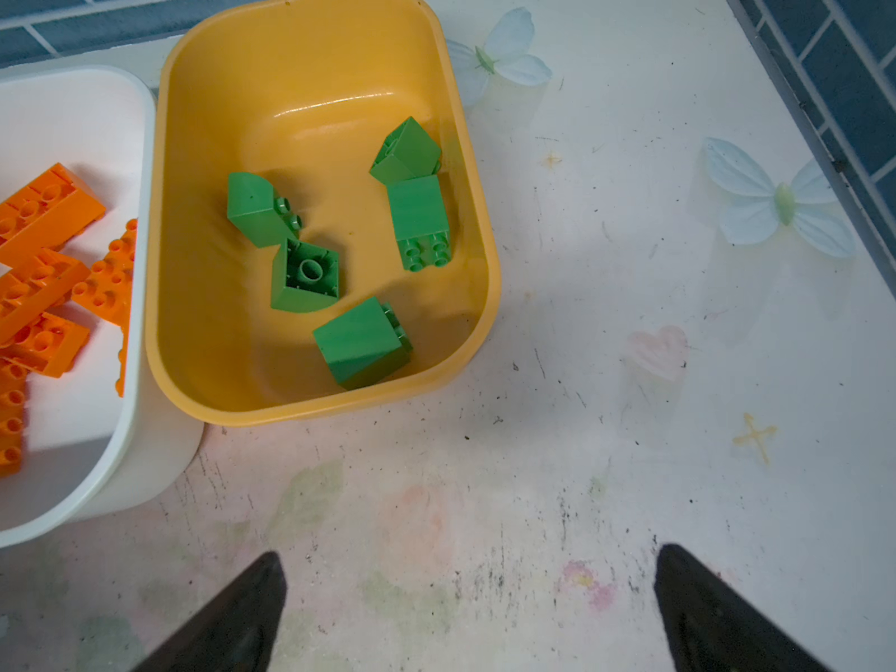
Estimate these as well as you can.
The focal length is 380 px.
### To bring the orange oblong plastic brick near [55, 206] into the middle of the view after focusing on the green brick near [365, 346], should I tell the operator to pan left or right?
left

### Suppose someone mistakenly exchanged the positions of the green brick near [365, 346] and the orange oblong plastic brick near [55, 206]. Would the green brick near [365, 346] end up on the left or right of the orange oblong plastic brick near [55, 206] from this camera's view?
left

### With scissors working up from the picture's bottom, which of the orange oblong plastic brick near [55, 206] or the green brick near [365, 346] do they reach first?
the green brick

